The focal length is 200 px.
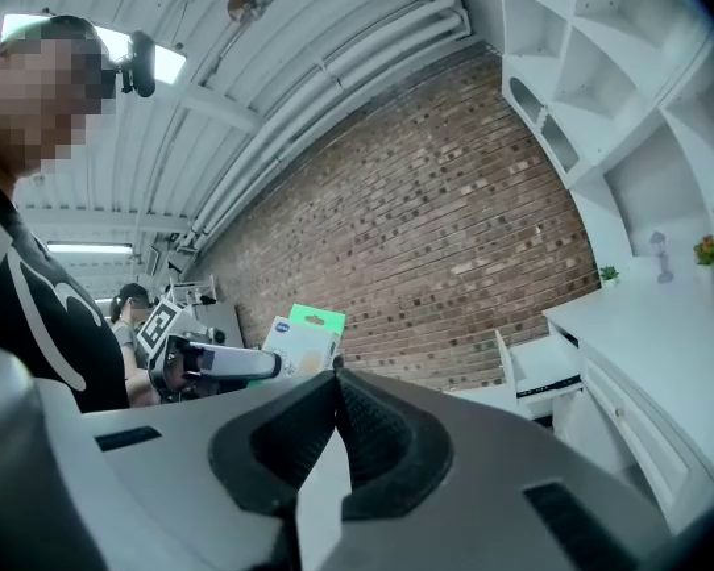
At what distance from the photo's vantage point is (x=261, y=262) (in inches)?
77.08

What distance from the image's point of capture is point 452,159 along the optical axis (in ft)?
3.42

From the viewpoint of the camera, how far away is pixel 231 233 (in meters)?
2.27

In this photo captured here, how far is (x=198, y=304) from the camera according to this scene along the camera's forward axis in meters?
1.88

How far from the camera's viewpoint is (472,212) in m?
1.03

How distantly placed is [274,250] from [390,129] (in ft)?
4.83

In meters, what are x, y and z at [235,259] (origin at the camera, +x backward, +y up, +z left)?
(-2.242, 0.315, 1.542)

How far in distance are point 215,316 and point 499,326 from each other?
8.710 ft

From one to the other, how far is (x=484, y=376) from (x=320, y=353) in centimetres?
129.7

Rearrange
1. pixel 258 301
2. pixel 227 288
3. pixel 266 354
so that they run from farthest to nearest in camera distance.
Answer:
1. pixel 227 288
2. pixel 258 301
3. pixel 266 354

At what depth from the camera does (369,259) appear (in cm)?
137.0

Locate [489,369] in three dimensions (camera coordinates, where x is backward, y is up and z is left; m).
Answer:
(-1.050, -0.499, -0.790)

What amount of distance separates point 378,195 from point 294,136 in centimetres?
95.8

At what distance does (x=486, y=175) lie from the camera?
0.96 metres

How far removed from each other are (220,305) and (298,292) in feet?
3.96

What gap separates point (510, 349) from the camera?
870 mm

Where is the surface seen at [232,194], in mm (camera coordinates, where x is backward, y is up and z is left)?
(-1724, 956, 1292)

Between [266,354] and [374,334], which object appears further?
[374,334]

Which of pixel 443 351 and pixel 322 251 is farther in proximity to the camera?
pixel 322 251

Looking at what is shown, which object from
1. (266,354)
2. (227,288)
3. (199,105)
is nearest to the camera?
(266,354)

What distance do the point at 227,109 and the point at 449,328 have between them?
224.6 centimetres

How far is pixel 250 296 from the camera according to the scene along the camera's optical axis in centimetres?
211.1

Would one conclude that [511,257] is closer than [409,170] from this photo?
Yes
